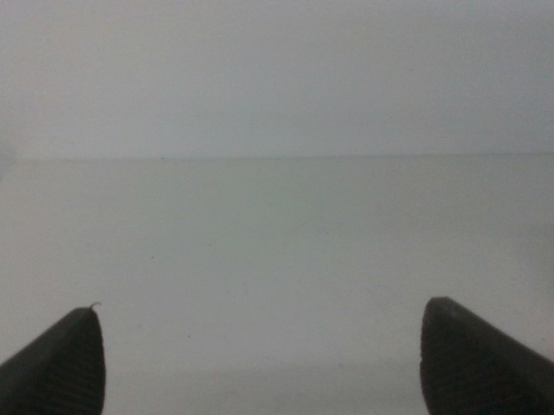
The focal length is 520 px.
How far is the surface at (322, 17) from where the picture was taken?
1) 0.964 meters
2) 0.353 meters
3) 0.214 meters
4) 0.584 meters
4
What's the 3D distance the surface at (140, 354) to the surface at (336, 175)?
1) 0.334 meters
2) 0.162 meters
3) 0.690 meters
1
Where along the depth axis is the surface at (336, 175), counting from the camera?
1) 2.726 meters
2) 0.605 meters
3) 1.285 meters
2
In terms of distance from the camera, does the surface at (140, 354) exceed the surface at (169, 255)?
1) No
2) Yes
1
